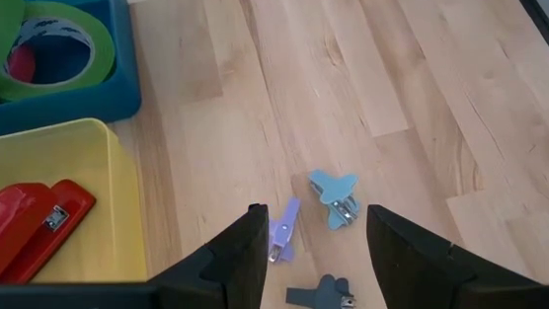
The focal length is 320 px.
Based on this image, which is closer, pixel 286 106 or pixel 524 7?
pixel 286 106

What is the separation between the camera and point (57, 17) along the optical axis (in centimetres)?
33.6

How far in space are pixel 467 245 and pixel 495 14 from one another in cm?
28.6

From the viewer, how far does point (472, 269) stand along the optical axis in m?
0.059

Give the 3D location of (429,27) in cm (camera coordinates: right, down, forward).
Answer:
(18.2, -15.0, 37.1)

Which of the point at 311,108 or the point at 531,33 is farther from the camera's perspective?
the point at 531,33

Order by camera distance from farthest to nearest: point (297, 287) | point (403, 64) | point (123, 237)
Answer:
point (403, 64), point (297, 287), point (123, 237)

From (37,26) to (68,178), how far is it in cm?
16.0

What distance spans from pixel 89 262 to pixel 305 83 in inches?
10.52

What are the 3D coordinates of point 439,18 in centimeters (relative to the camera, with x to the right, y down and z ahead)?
(19.8, -16.3, 37.5)

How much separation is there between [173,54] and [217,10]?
0.078 m

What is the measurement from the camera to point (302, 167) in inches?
12.23

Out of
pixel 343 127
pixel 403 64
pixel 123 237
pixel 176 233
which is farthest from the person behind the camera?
pixel 403 64

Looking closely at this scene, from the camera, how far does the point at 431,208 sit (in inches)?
11.48

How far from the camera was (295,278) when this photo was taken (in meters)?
0.273

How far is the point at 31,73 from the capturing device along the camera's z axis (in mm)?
348

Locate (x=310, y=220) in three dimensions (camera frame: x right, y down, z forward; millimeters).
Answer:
(33, 61, 291)

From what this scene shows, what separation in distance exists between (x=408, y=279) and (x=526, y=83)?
0.380 metres

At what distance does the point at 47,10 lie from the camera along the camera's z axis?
1.099 ft

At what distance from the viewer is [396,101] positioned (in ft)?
1.099

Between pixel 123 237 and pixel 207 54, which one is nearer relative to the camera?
pixel 123 237

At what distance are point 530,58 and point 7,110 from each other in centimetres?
52.0

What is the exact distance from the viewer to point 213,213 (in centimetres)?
29.6
